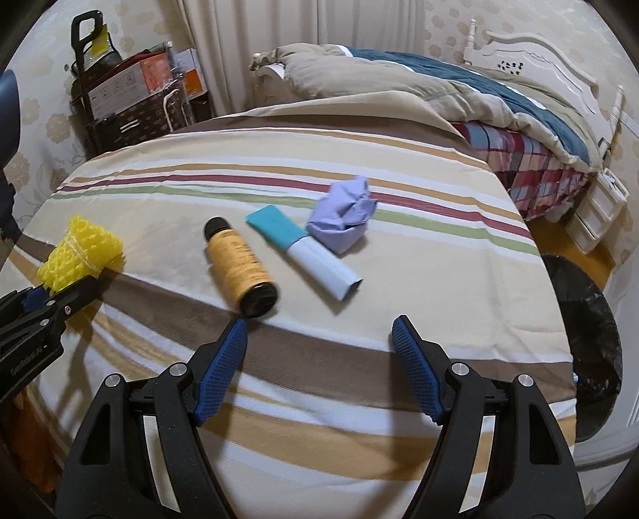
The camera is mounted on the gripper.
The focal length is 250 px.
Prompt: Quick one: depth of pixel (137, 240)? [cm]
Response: 16.7cm

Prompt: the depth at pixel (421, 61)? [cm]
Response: 103.8cm

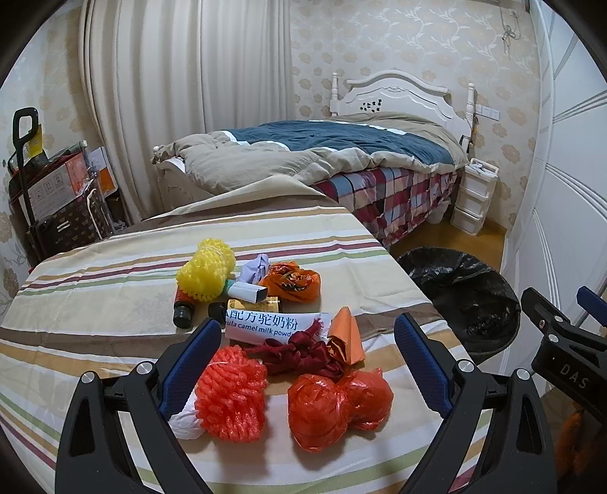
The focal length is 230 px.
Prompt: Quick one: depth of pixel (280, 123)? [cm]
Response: 169.1cm

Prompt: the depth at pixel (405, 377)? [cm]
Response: 16.2cm

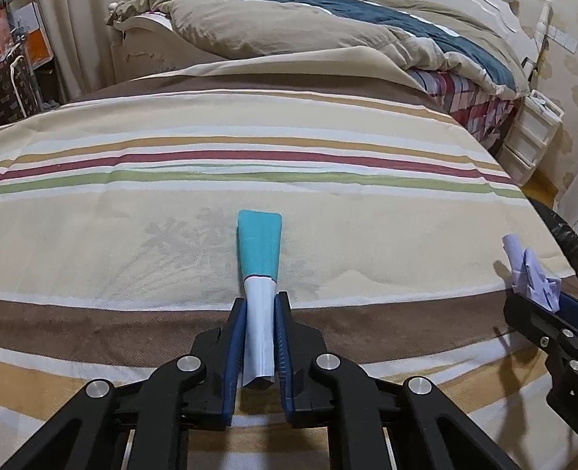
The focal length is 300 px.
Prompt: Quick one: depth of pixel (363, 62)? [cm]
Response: 29.9cm

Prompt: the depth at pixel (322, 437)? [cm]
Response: 9.9cm

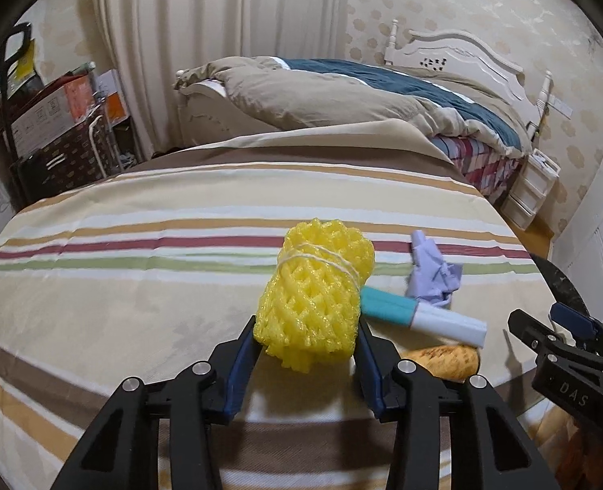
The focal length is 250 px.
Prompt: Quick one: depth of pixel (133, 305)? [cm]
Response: 13.5cm

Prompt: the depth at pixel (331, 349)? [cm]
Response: 8.3cm

